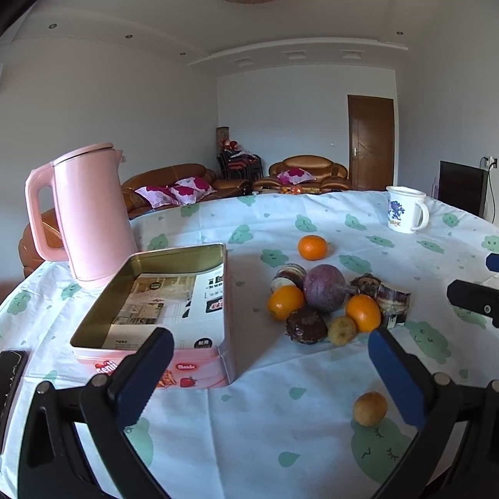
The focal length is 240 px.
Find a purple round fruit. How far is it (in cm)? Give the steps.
Pixel: (324, 281)
Edge pixels: (304, 282), (345, 294)
Apparent size = sqrt((345 - 304)^2 + (294 - 282)^2) = 43 px
Actual size ≈ 4.5 cm
Depth = focal length * actual size / apparent size = 240 * 4.5 / 43 = 25.1 cm
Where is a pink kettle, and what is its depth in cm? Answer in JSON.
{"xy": [96, 233], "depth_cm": 29.9}
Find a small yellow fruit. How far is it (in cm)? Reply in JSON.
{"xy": [371, 406], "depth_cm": 12.6}
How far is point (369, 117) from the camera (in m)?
3.456
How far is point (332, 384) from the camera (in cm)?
16.9
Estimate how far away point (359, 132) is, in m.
3.639
